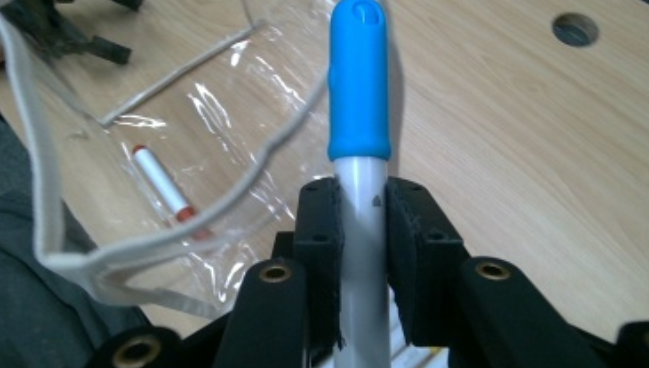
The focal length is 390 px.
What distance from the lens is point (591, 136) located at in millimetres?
370

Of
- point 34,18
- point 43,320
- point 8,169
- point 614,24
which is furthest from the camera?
point 8,169

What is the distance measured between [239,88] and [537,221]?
31.9 cm

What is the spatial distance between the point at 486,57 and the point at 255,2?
10.71 inches

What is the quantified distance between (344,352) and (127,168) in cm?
35.4

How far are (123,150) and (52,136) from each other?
7.9cm

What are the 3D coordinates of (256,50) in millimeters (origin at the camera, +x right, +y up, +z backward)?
(-75, 148, -428)

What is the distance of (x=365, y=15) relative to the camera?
0.117 m

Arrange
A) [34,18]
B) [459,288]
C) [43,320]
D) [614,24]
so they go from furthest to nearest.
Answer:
1. [614,24]
2. [34,18]
3. [43,320]
4. [459,288]

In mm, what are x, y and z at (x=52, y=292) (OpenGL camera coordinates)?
(-240, -96, -342)

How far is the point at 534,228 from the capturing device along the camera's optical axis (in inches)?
13.34

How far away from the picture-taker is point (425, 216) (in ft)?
0.272

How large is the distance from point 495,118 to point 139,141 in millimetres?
358

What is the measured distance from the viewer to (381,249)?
0.322ft

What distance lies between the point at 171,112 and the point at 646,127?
0.475 meters

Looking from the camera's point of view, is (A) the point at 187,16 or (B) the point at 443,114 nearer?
(B) the point at 443,114

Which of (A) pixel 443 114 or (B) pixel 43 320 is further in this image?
(A) pixel 443 114

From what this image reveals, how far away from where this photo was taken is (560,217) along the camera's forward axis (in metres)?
0.341

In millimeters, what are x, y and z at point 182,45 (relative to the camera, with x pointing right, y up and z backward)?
(-161, 157, -437)

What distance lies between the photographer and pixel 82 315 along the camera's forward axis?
33.5cm

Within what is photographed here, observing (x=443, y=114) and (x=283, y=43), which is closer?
(x=443, y=114)

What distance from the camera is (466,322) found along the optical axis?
0.068 m

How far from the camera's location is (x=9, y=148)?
45.97 inches
